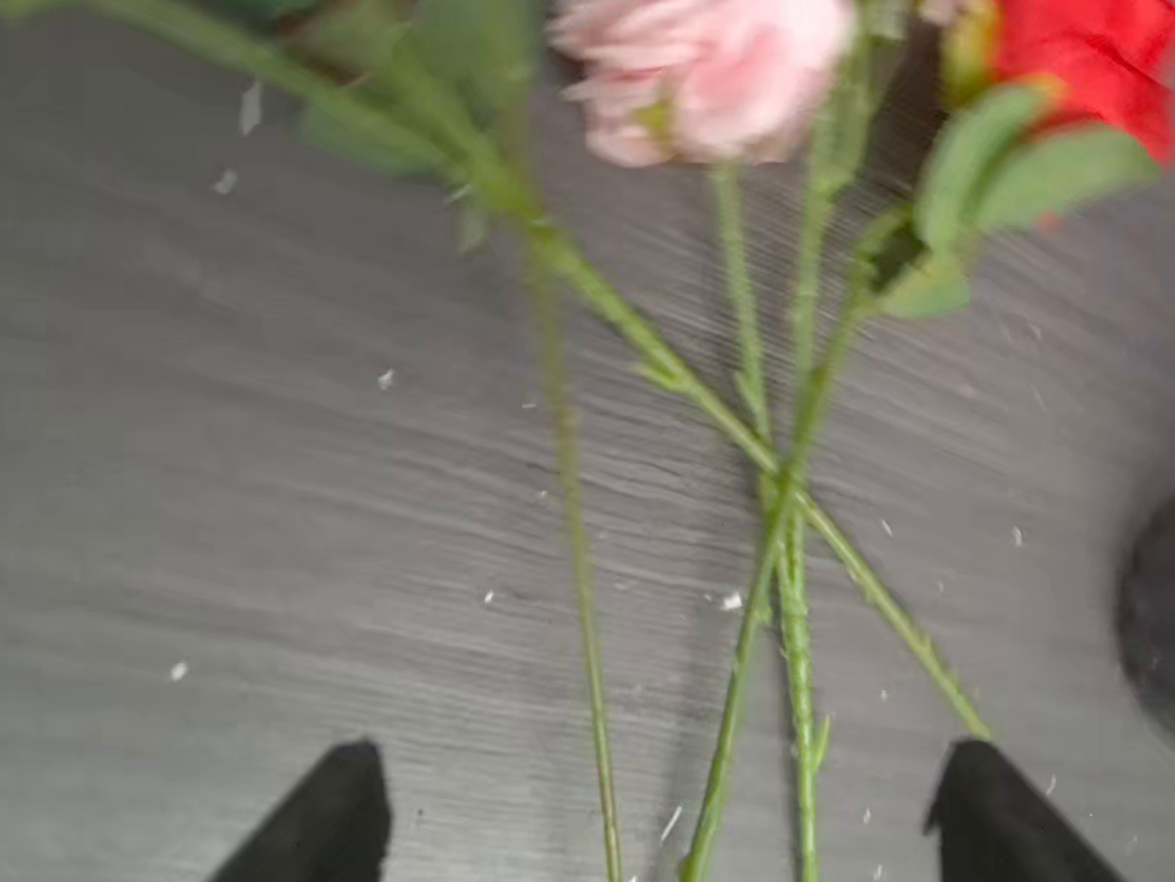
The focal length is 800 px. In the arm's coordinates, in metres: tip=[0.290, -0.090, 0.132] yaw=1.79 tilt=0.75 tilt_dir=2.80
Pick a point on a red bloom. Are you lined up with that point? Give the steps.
Red bloom: pixel (1089, 30)
Spot straight below the gripper: (431, 622)
Offset right in the image ≈ 0.176 m
Offset up in the image ≈ 0.155 m
Image right, in the arm's axes = (cos(yaw), sin(yaw)) = (cos(1.79), sin(1.79)) = (-0.217, 0.976)
Image up, in the arm's axes = (-sin(yaw), cos(yaw)) = (-0.976, -0.217)
Move = offset right · image right + offset up · image up = 0.176 · (-0.217, 0.976) + 0.155 · (-0.976, -0.217) = (-0.189, 0.138) m
Target = tip + move = (0.290, -0.090) + (-0.189, 0.138) = (0.101, 0.048) m
Length of the move = √((-0.189)² + 0.138²) = 0.234 m
Lined up (within 0.02 m)? 0.234 ≥ 0.02, so no
